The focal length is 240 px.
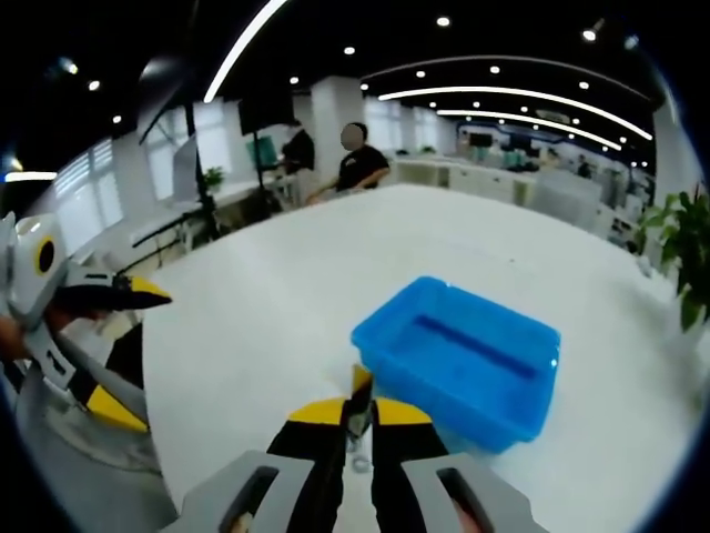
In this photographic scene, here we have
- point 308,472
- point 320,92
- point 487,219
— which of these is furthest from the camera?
point 320,92

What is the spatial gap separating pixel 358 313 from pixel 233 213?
2.537 meters

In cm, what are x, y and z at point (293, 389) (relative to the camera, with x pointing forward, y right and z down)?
(20.6, -6.3, 10.4)

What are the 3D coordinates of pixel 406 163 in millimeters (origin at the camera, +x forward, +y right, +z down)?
(2909, 665, -1626)

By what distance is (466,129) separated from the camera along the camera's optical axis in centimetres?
413.8

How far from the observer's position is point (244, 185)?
2034 mm

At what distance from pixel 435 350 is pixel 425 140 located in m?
5.874

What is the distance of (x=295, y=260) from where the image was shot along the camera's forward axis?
44.4 cm

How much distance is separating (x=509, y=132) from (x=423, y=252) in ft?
16.700

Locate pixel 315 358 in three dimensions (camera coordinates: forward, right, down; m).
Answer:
(0.240, -0.046, 0.082)

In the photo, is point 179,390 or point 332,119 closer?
point 179,390

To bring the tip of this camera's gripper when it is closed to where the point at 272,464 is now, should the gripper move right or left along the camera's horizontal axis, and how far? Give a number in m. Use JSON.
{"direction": "left", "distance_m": 0.028}

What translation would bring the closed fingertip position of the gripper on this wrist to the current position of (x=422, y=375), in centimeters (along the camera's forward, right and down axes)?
(2.8, 4.1, 0.5)

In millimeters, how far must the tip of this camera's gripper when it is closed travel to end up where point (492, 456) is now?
132

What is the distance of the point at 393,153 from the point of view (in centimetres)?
475.1

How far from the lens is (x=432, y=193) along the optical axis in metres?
0.889

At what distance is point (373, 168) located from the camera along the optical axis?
6.025 feet

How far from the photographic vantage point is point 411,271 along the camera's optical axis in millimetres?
379

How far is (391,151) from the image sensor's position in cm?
469.5

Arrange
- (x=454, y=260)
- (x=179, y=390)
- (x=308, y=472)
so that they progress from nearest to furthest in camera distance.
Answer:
(x=308, y=472) < (x=179, y=390) < (x=454, y=260)

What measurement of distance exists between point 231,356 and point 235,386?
0.155 feet

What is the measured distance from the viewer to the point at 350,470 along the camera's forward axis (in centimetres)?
13.7

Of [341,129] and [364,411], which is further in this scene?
[341,129]

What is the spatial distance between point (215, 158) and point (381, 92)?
11.769ft

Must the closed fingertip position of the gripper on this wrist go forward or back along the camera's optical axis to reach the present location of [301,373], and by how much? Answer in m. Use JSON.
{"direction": "forward", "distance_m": 0.097}

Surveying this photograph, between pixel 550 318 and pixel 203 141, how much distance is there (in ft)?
14.809

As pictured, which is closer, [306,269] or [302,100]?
[306,269]
